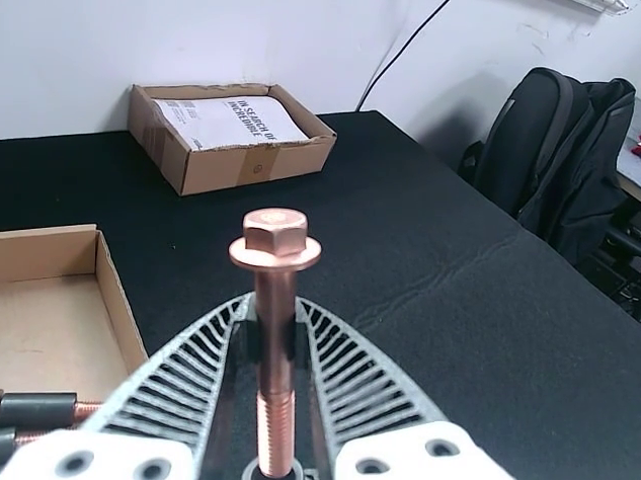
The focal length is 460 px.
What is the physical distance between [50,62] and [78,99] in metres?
0.042

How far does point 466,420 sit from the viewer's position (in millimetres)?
368

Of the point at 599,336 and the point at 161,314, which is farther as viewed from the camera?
the point at 599,336

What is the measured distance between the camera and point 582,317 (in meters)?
0.555

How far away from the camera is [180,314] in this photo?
33.0 cm

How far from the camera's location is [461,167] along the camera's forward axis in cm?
103.9

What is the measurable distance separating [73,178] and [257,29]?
240mm

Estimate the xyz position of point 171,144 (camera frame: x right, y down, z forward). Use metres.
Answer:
(-0.132, -0.085, 0.404)

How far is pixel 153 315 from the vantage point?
32.0 cm

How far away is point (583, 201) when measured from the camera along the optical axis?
3.709 ft

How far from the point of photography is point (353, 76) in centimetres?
63.7

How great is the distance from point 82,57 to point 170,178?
0.121 metres

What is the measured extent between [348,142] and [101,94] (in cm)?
34.0

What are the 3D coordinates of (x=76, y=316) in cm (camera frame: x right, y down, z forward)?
(-15.3, 4.8, 28.8)

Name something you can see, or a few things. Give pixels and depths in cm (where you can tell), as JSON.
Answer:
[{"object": "black backpack", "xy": [564, 161]}, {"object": "bolt", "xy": [272, 242], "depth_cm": 10.7}]

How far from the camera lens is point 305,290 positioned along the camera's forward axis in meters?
0.400

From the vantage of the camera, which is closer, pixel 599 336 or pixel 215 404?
pixel 215 404

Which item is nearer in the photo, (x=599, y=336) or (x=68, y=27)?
(x=68, y=27)
